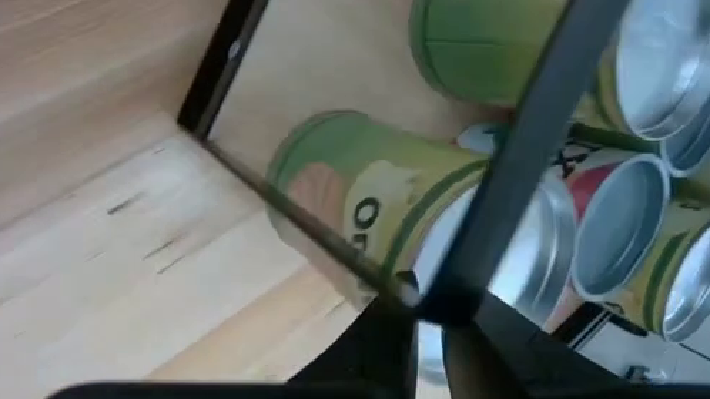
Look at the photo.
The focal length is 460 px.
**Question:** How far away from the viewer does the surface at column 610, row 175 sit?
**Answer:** I'd estimate 17.1 centimetres.

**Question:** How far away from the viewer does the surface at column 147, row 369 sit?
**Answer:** I'd estimate 23.7 centimetres.

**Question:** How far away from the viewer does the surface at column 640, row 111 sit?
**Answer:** I'd estimate 15.4 centimetres.

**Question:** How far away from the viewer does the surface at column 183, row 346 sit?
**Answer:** I'd estimate 24.3 centimetres.

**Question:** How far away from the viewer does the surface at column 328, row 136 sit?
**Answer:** I'd estimate 17.6 centimetres.

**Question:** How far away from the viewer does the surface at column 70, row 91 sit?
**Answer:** I'd estimate 18.7 centimetres.

